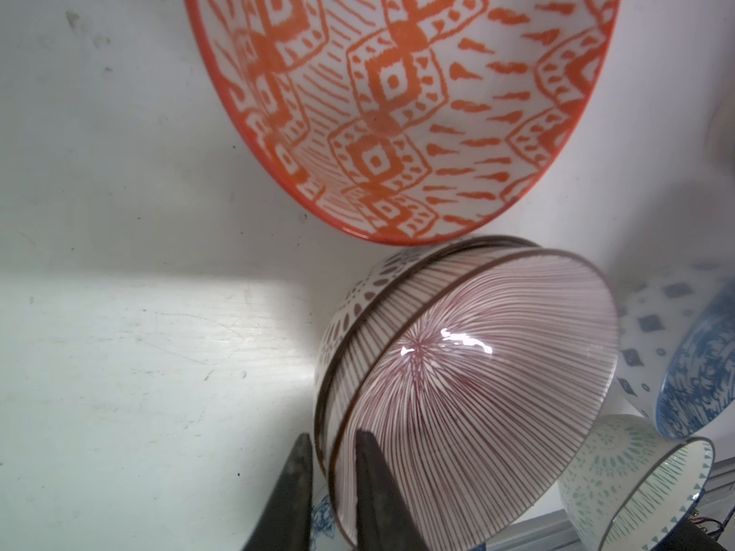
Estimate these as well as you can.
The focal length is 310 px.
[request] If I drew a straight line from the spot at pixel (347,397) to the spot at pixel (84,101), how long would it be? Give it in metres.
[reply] about 0.121 m
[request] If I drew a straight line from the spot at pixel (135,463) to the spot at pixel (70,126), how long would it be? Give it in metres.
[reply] about 0.138 m
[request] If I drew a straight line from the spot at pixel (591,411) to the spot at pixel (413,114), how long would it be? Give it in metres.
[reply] about 0.138 m
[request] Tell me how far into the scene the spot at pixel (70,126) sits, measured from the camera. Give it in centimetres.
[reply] about 9.2 cm
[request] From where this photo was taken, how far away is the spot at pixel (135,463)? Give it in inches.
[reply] about 5.4 in
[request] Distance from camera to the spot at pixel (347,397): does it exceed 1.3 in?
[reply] yes
